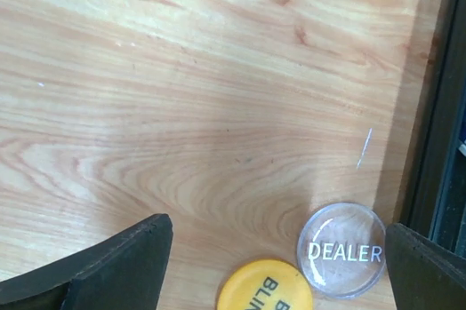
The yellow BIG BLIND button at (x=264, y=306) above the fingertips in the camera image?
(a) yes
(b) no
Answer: (b) no
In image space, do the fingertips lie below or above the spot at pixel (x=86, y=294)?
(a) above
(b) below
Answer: (a) above
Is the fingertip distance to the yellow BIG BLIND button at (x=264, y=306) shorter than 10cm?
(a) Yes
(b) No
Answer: (a) Yes
